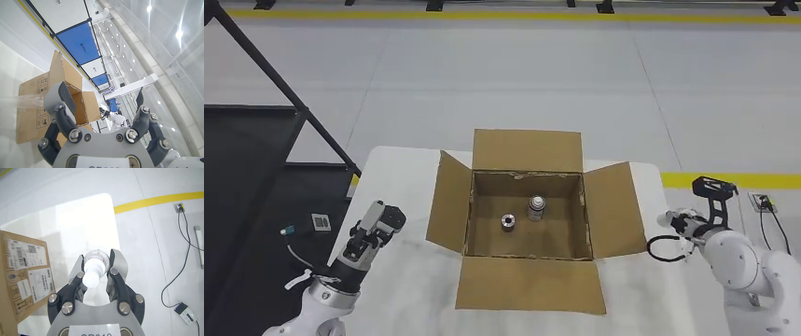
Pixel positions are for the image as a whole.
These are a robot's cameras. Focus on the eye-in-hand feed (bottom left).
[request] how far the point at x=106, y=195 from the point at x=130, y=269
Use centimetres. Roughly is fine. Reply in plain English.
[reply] Looks like 73 centimeters.
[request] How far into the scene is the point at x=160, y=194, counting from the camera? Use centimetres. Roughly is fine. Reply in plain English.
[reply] Maybe 77 centimeters.
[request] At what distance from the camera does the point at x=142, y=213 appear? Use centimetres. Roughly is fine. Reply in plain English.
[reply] Maybe 80 centimeters.
